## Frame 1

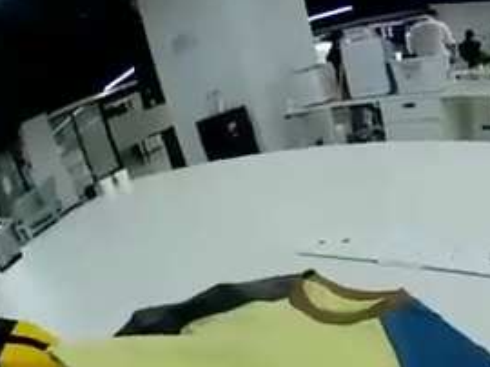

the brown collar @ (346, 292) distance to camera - 1.3 ft
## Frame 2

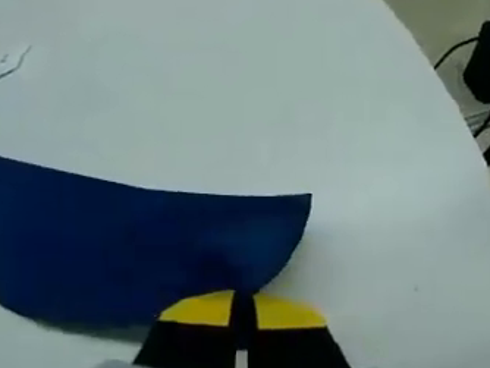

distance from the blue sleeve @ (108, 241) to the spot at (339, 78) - 0.7 ft
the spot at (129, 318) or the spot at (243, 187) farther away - the spot at (243, 187)
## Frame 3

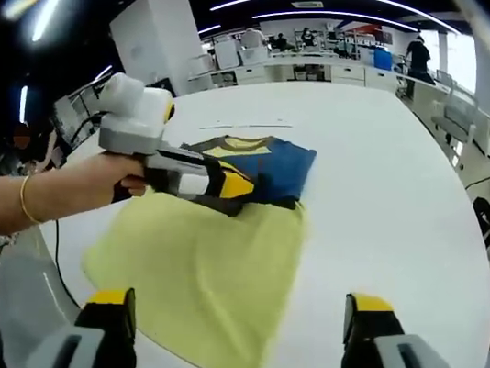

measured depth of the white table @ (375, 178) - 0.9 ft
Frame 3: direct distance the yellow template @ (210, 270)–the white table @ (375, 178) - 1.0 ft
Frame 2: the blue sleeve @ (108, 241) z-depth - 0.6 ft
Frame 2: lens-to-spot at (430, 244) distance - 0.6 ft
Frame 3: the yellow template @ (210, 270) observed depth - 0.7 ft
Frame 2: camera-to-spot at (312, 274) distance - 0.6 ft
